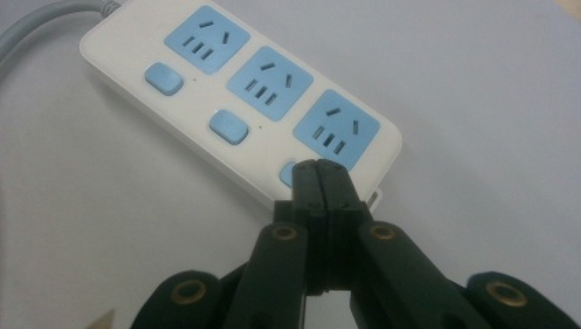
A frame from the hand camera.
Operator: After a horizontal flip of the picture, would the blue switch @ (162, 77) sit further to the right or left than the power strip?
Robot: Right.
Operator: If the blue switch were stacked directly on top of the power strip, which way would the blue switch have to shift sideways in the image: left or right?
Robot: Right.
